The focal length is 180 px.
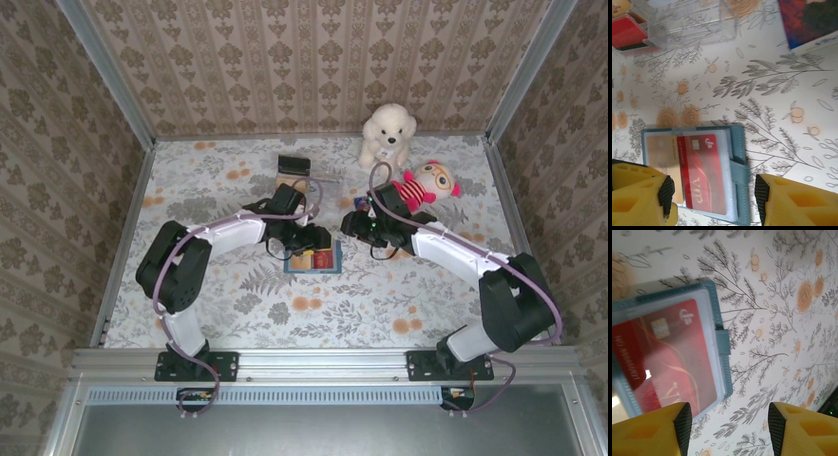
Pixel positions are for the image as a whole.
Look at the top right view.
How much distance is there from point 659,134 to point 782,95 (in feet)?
0.52

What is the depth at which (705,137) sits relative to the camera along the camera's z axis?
0.20m

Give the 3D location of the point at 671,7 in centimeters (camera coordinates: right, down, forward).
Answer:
(-6.5, -12.9, 21.9)

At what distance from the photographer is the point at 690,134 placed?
20.7 centimetres

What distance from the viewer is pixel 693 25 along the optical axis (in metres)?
0.21

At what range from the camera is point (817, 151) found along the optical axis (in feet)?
0.52

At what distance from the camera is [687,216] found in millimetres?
231

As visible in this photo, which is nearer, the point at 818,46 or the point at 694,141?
the point at 818,46

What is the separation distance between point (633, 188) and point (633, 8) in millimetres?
196

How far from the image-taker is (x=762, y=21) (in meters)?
0.17

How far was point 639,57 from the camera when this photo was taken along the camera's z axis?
265 mm

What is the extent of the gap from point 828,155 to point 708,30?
171 millimetres

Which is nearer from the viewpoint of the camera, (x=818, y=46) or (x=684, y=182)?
(x=818, y=46)

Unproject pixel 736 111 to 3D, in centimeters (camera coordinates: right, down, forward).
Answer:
(1.2, -0.1, 19.2)

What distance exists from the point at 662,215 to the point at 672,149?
0.505 feet

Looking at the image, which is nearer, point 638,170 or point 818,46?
point 818,46

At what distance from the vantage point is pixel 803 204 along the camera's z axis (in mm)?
74
